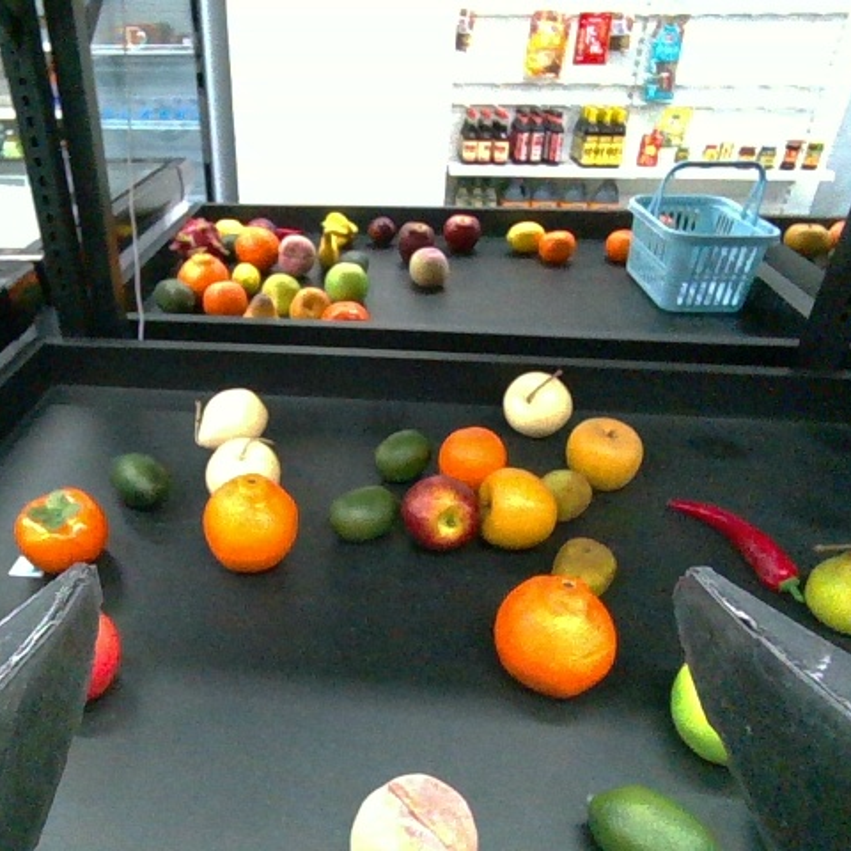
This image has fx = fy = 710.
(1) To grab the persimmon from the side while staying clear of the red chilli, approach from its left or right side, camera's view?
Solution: left
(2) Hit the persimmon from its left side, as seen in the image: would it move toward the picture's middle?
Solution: yes
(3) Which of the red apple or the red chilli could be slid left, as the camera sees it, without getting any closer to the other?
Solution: the red apple
